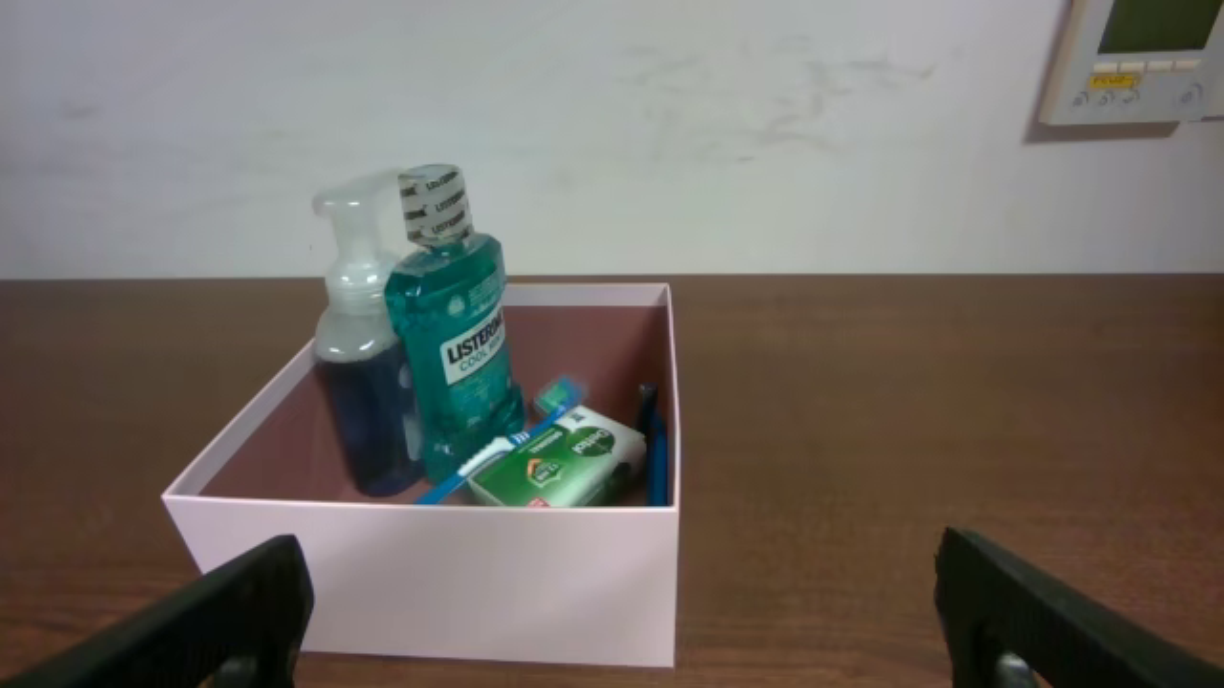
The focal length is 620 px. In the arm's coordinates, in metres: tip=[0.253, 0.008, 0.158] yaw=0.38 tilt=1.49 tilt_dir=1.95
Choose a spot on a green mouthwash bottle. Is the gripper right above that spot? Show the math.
Green mouthwash bottle: at (448, 279)
Spot straight below the gripper: below the picture
Gap right in the picture ≈ -0.079 m
Gap up in the picture ≈ 0.212 m
Picture right, in the arm's axes = (cos(yaw), sin(yaw)) = (cos(0.38), sin(0.38)) = (0.929, 0.371)
Picture up, in the arm's axes = (-sin(yaw), cos(yaw)) = (-0.371, 0.929)
Move = gap right × picture right + gap up × picture up = -0.079 × (0.929, 0.371) + 0.212 × (-0.371, 0.929) = (-0.152, 0.168) m
Target = tip + move = (0.253, 0.008) + (-0.152, 0.168) = (0.101, 0.176) m
Length of the move = √((-0.152)² + 0.168²) = 0.227 m
Lined up (within 0.02 m)? 0.227 ≥ 0.02, so no
